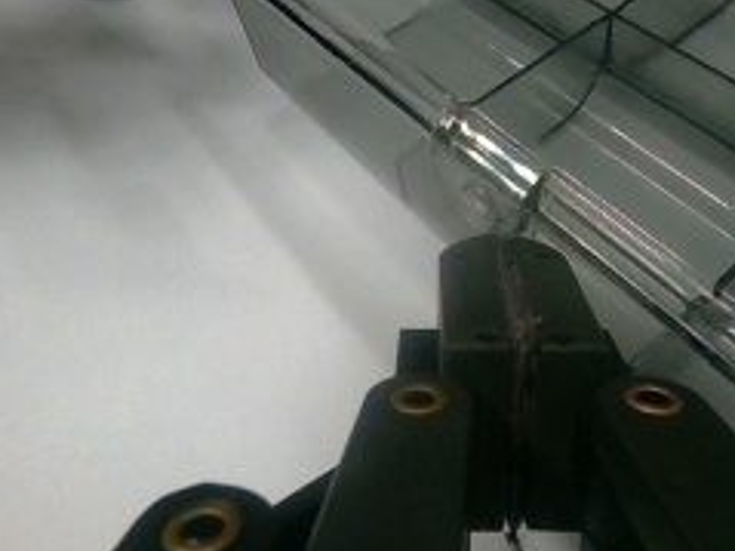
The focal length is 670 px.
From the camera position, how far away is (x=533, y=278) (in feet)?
0.290

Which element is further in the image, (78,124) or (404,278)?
(78,124)

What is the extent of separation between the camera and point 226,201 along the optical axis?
169mm

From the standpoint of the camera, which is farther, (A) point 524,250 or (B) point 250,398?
(B) point 250,398

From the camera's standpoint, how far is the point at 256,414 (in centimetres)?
13.6

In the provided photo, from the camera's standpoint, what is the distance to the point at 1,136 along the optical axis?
0.198 meters

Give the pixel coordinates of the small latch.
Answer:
(487, 155)

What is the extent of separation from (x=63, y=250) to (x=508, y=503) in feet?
0.432

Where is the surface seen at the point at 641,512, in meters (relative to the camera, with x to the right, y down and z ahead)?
(0.025, 0.022, 0.059)

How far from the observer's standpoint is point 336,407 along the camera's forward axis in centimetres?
13.4

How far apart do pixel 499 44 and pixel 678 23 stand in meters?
0.046

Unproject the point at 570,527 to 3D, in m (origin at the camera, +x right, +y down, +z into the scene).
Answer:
(0.024, 0.030, 0.079)

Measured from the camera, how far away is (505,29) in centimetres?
17.9

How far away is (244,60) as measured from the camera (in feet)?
0.653

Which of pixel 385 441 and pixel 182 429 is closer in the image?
pixel 385 441

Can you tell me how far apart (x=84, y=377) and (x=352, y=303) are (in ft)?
0.194

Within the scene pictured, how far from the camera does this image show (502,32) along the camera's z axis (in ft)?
0.593
